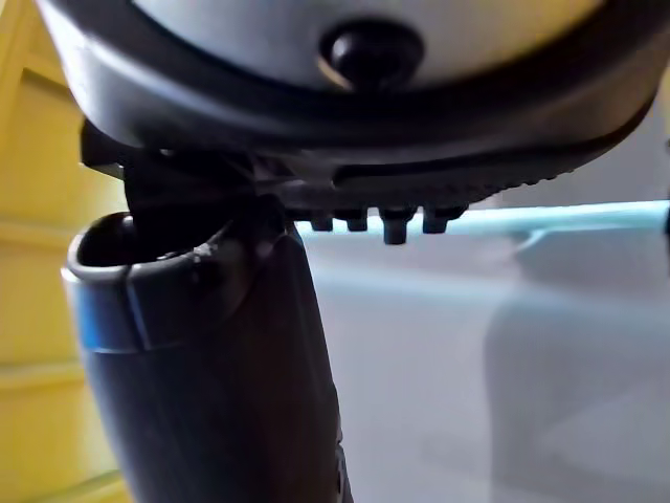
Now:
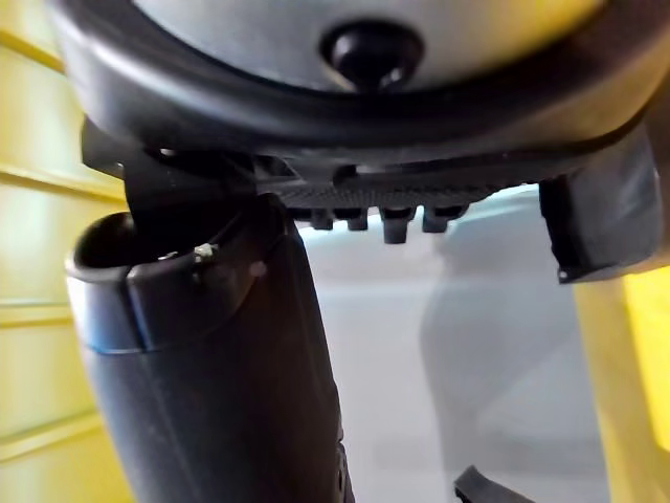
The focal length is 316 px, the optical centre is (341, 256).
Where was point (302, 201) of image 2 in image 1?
on the gripper
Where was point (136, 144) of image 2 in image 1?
on the gripper
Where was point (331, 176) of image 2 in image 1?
on the gripper
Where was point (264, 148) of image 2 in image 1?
on the gripper
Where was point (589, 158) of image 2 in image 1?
on the gripper
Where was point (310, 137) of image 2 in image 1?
on the gripper
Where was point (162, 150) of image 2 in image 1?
on the gripper
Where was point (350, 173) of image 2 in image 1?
on the gripper
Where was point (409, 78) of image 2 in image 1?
on the gripper
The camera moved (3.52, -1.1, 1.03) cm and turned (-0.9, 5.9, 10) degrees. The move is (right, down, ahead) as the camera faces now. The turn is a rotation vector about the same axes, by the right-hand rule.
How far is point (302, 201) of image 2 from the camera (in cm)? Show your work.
Match in image 1: it moves with the camera, so can't triangulate
Depth ≈ 9.2 cm
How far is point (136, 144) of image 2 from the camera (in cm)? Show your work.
Match in image 1: it moves with the camera, so can't triangulate
Depth ≈ 6.8 cm
